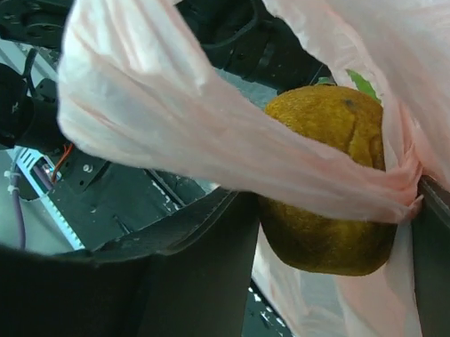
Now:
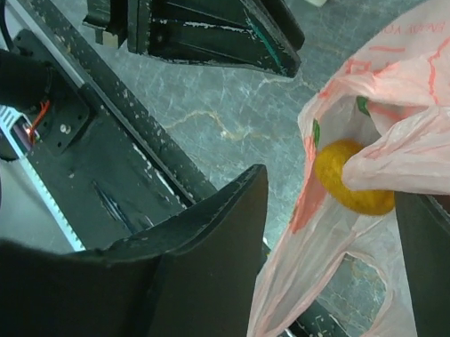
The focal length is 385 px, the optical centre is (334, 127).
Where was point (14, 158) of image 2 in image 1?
[35, 197]
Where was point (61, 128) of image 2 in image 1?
[84, 168]
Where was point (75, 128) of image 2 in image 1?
[96, 167]
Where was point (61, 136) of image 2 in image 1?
[84, 175]
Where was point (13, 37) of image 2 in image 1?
[36, 86]
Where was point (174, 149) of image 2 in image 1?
[190, 185]
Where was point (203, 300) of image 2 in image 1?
on the gripper
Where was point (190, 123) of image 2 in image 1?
hidden
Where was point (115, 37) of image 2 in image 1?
moved
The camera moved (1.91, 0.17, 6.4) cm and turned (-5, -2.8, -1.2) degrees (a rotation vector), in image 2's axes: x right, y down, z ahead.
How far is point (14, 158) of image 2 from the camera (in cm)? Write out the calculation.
In image 1: (35, 197)
Lens distortion: small
Corrected for the turn = (35, 197) rotated by (5, 2.8, 1.2) degrees = (66, 155)
Disparity in x = 66 − 14 = 52 px
Pixels from centre = 66 − 334 = -268 px
Depth = (focal length × move right − pixels from centre × move ahead) / disparity = (385 × 1.91 − (-268) × 6.4) / 52 = (735.35 − (-1715.2)) / 52 = 2450.55 / 52 = 47.1 cm
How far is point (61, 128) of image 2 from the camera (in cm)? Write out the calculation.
In image 1: (84, 168)
Lens distortion: small
Corrected for the turn = (84, 168) rotated by (5, 2.8, 1.2) degrees = (111, 129)
Disparity in x = 111 − 61 = 50 px
Pixels from centre = 111 − 334 = -223 px
Depth = (focal length × move right − pixels from centre × move ahead) / disparity = (385 × 1.91 − (-223) × 6.4) / 50 = (735.35 − (-1427.2)) / 50 = 2162.55 / 50 = 43.3 cm
